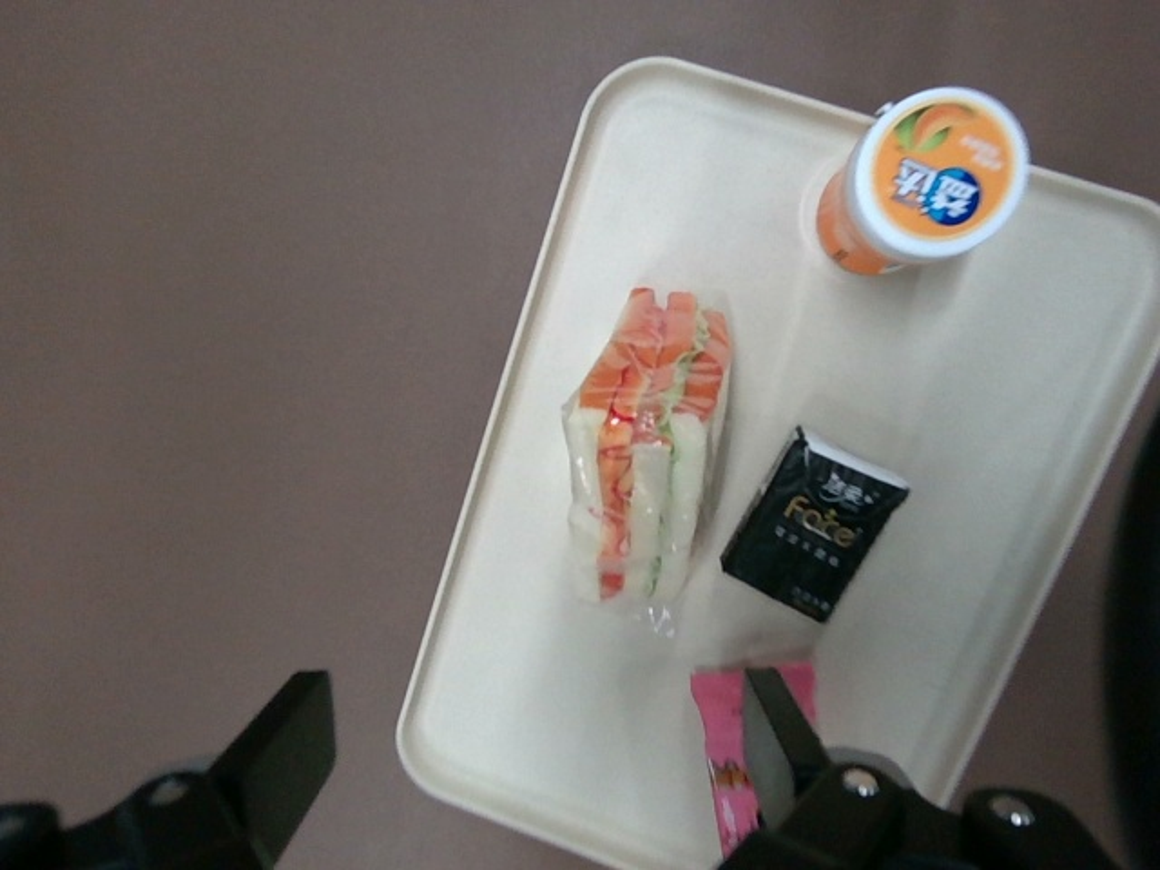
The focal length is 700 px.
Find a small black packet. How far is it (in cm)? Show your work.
Location: (814, 524)
Edges: (770, 598), (853, 458)
Size in the image = √((853 − 770)² + (598 − 458)²) = 163 px
Actual size ≈ 7.1 cm
Depth = focal length × actual size ÷ size in the image = 700 × 7.1 ÷ 163 = 30.5 cm
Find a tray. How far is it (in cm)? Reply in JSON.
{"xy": [528, 709], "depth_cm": 36.4}
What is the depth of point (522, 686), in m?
0.36
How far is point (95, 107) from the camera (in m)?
0.35
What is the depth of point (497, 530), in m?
0.35
